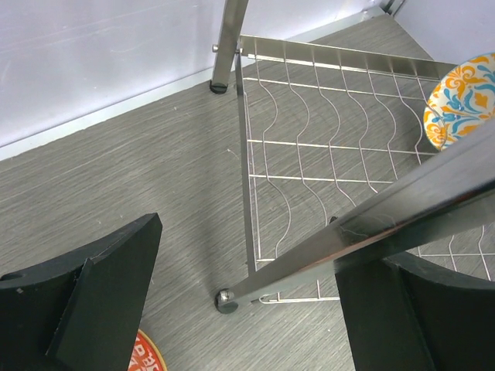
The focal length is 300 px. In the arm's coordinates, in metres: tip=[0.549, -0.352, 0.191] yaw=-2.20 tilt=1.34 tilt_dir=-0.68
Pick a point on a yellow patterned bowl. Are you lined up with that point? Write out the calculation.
Yellow patterned bowl: pixel (461, 102)
Going straight down, the gripper lands at: (210, 277)
Error right in the picture ≈ 0.314 m
Error up in the picture ≈ 0.226 m
Picture right, in the arm's axes = (cos(yaw), sin(yaw)) = (cos(-2.20), sin(-2.20)) = (-0.589, -0.808)
Picture up, in the arm's axes = (-sin(yaw), cos(yaw)) = (0.808, -0.589)
Move = error right · picture right + error up · picture up = 0.314 · (-0.589, -0.808) + 0.226 · (0.808, -0.589) = (-0.002, -0.387) m
Target = tip + move = (0.549, -0.352) + (-0.002, -0.387) = (0.547, -0.739) m
Length of the move = √((-0.002)² + (-0.387)²) = 0.387 m
Lined up (within 0.02 m)? 0.387 ≥ 0.02, so no
